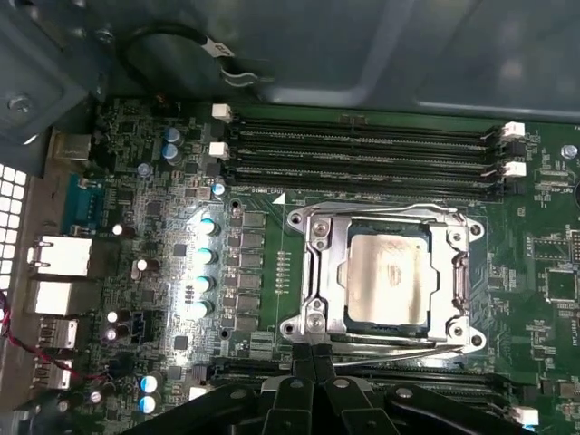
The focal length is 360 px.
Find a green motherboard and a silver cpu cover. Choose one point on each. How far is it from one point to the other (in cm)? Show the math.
Green motherboard: pixel (524, 307), depth ≈ 18.2 cm
Silver cpu cover: pixel (397, 276), depth ≈ 17.6 cm
Gap across the image ≈ 6.9 cm
Depth gap = 18.2 - 17.6 = 0.6 cm
Total distance = √(gap across the image² + depth gap²) = √(6.9² + 0.6²) = 6.9 cm
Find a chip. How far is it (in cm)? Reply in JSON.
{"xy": [179, 342], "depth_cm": 17.8}
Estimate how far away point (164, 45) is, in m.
0.15
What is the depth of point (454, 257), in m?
0.18
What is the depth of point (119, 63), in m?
0.16
